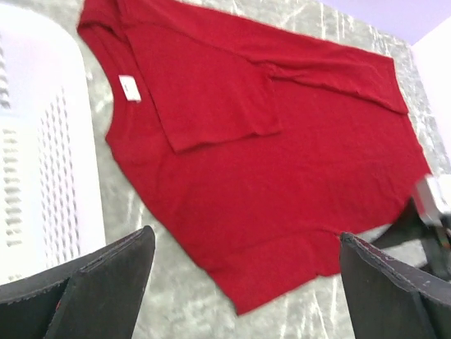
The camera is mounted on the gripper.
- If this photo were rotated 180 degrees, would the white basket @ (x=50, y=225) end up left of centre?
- no
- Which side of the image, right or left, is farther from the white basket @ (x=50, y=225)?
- right
